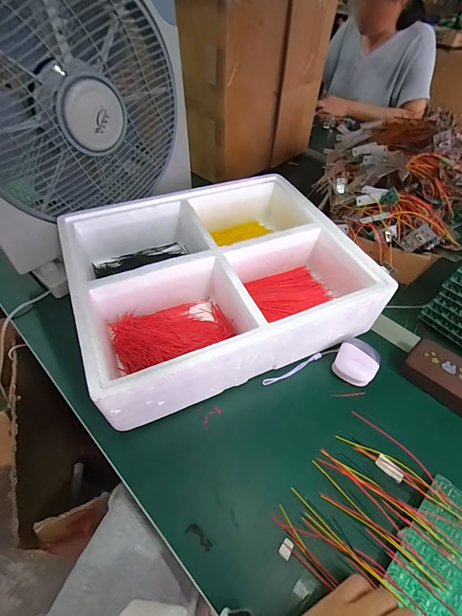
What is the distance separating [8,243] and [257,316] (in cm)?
37.3

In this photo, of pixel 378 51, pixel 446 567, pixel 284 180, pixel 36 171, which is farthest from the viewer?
pixel 378 51

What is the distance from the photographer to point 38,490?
62.8cm

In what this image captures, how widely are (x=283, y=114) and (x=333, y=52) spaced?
26.38 inches

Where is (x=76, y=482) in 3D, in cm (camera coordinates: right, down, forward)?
(-41.5, 47.0, 82.4)

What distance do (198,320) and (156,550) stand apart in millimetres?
300

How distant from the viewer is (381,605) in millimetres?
252

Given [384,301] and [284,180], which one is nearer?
[384,301]

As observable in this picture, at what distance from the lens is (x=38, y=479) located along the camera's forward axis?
64.4cm

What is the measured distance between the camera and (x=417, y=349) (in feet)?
1.414

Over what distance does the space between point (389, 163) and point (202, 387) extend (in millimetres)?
492

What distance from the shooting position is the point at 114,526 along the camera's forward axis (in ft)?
1.338

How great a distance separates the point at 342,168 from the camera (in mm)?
630

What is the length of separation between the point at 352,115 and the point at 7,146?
1058 mm

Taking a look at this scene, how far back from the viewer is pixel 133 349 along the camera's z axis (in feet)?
1.310

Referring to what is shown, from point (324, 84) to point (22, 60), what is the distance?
1199mm

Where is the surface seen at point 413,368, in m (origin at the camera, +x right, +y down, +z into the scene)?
(0.251, 0.084, 0.421)

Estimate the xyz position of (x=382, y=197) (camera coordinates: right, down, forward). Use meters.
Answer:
(0.257, -0.187, 0.520)

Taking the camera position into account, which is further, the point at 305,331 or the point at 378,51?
the point at 378,51

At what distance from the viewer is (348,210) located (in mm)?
576

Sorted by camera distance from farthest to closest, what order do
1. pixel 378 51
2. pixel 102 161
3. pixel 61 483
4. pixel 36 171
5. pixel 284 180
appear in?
pixel 378 51 > pixel 61 483 > pixel 284 180 > pixel 102 161 > pixel 36 171

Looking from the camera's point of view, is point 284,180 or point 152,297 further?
point 284,180

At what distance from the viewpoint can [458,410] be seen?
40.0 centimetres
